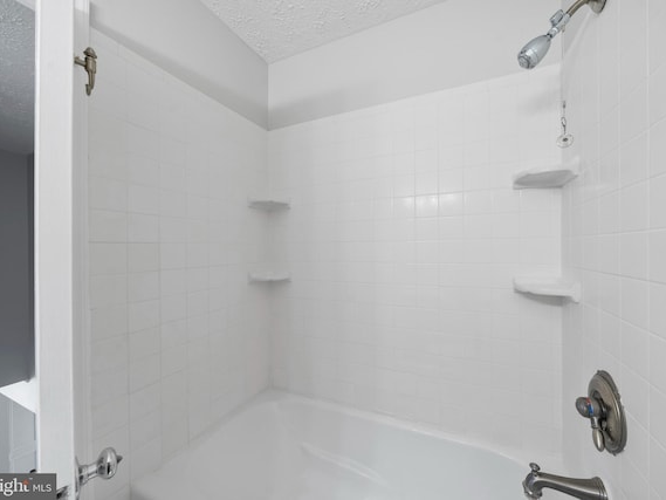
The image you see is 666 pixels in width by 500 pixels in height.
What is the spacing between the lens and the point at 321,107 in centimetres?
156

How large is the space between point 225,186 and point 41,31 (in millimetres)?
894

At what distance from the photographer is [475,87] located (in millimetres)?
1181

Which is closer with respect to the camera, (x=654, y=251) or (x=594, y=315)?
(x=654, y=251)

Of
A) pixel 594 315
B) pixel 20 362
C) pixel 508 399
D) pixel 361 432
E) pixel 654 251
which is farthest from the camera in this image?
pixel 361 432

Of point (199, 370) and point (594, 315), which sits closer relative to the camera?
point (594, 315)

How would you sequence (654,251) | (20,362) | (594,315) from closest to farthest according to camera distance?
(654,251)
(20,362)
(594,315)

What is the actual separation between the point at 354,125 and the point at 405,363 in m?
1.27

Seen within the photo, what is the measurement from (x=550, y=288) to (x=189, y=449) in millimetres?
1568

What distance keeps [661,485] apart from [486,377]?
2.49ft

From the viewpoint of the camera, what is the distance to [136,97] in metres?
1.06

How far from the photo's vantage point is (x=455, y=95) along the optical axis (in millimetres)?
1220

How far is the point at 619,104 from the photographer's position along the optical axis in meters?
0.58

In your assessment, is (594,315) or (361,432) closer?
(594,315)

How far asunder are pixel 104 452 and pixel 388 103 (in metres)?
1.60

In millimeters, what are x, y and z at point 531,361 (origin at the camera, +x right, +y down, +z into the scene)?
(834, 464, 1085)

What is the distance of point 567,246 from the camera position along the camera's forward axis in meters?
0.97

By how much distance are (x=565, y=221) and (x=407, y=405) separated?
1.08 m

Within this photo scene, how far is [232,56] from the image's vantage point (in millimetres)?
1481

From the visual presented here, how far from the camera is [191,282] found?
4.09 ft

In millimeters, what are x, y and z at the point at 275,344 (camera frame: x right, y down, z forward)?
(-342, 582, 1704)

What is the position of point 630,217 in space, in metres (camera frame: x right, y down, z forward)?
(0.64, -0.07, 0.54)

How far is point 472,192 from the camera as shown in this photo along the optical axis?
1192 millimetres
